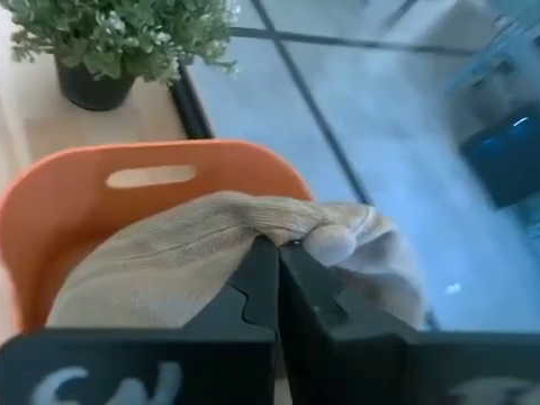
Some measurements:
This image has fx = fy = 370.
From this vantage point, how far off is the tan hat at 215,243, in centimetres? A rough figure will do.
10
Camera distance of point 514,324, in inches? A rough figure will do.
79
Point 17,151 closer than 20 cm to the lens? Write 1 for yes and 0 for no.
0
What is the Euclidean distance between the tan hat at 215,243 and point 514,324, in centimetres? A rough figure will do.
239
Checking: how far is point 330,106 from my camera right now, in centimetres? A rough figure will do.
212
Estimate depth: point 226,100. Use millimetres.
1744
